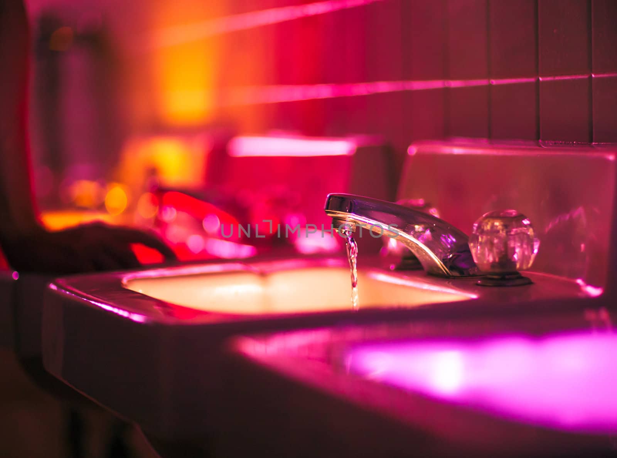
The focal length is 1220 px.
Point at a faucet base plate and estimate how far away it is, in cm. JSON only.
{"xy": [504, 280], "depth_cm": 93.9}
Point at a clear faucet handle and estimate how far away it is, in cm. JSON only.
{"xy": [503, 246], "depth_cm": 92.0}
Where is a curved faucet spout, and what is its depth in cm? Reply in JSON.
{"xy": [407, 231], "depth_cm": 95.7}
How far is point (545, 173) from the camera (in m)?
0.962
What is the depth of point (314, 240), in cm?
130.9
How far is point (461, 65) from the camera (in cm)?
112.2
